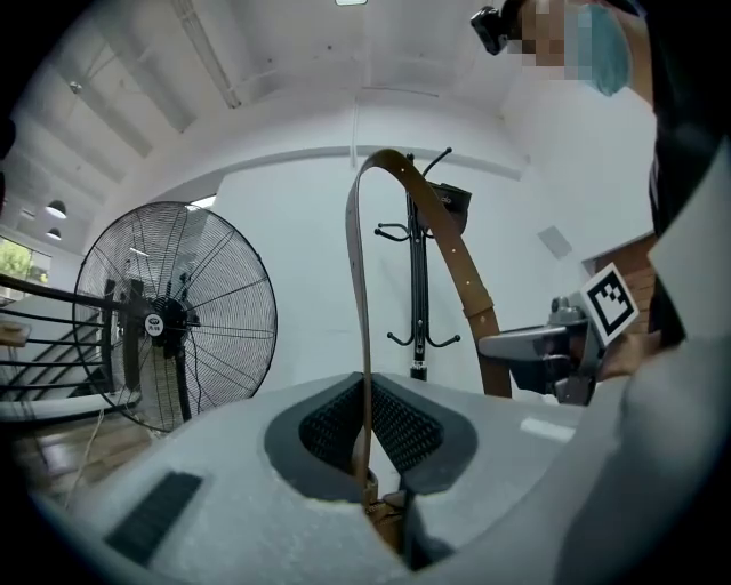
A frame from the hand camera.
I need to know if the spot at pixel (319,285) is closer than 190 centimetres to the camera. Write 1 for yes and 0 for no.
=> 1
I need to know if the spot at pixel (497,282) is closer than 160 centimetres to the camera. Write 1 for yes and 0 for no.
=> 1
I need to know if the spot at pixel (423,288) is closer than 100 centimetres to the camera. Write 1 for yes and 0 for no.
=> 1
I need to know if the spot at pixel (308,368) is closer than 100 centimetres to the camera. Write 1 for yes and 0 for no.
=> 1
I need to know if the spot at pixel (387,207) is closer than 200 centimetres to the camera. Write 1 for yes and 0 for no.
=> 1
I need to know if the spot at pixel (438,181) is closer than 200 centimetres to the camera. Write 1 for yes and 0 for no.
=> 1
